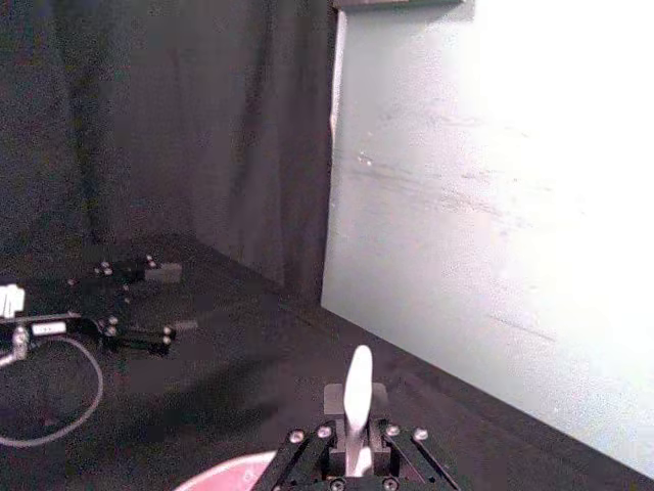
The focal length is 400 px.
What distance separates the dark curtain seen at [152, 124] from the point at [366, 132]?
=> Approximately 41.7 cm.
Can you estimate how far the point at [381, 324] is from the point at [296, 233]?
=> Approximately 28.4 cm.
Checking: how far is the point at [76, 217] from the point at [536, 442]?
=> Approximately 76.0 cm.
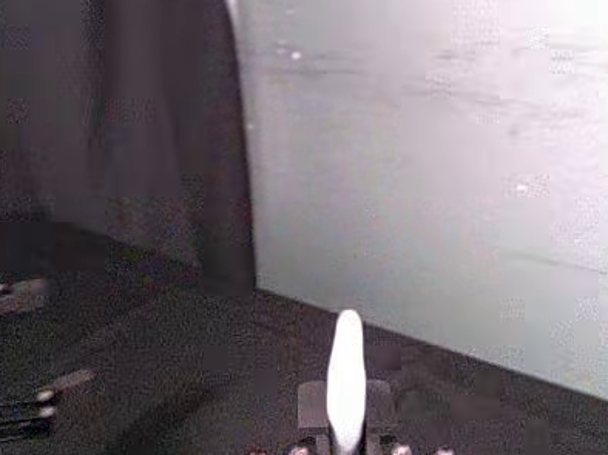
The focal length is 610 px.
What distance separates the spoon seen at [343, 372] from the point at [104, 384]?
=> Approximately 38.6 cm.
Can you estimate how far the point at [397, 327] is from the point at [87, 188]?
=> Approximately 48.9 cm.
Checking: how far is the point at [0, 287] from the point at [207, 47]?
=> Approximately 53.9 cm.
